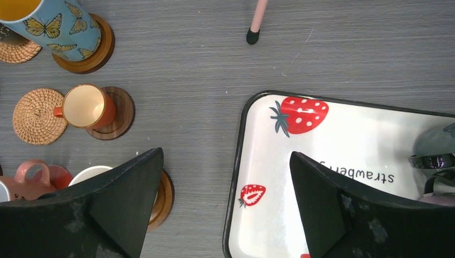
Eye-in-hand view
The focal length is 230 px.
does the strawberry tray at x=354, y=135 fall within 22 centimetres of gripper tips
Answer yes or no. no
How far does the small orange cup at x=87, y=109 sit from the gripper fingertips? No need to be exact. roughly 27 centimetres
How far does the dark coaster at x=111, y=131 sit from the gripper fingertips? No need to be exact. roughly 29 centimetres
My fingers vs the pale mug at x=19, y=188: how far apart, left to right? No need to be exact. 27 centimetres left
In the direction the gripper is pointing, how far off is the pale mug at x=19, y=188? No need to be exact. roughly 5 centimetres
